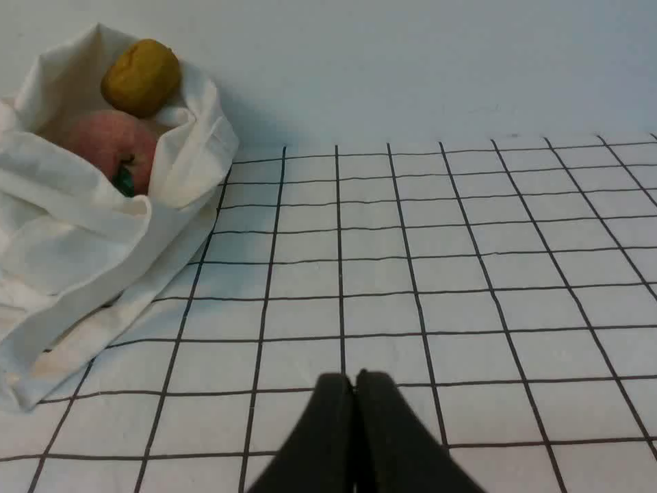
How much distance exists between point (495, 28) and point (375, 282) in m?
0.255

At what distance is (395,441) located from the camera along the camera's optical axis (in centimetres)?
8.7

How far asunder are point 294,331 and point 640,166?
1.097 ft

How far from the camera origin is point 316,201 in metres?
0.499

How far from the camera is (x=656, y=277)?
0.393 m

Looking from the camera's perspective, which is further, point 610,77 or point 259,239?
point 610,77

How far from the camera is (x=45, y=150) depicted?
1.191ft

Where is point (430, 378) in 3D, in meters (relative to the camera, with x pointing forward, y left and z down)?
(0.334, -0.055, 0.071)

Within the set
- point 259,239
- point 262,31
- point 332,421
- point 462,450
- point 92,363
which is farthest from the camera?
point 262,31

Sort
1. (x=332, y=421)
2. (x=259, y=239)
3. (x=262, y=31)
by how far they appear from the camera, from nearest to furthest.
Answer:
(x=332, y=421) < (x=259, y=239) < (x=262, y=31)

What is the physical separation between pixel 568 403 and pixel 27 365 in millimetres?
282

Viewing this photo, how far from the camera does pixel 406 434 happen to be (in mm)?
90

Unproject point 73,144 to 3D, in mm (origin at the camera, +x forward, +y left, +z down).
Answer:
(454, 185, -74)

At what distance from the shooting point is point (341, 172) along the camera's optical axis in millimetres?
535

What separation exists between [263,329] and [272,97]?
0.257m

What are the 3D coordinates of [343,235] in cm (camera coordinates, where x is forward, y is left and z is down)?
(45.5, -1.1, -0.8)

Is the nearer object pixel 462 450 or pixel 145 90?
pixel 462 450

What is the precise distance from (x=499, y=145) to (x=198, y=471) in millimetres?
399

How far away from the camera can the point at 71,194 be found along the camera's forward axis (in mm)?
363

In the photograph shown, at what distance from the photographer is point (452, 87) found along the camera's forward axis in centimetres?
54.8

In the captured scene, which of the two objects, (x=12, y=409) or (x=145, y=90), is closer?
(x=12, y=409)

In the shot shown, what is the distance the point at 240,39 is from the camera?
1.716 ft

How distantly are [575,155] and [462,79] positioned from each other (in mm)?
118
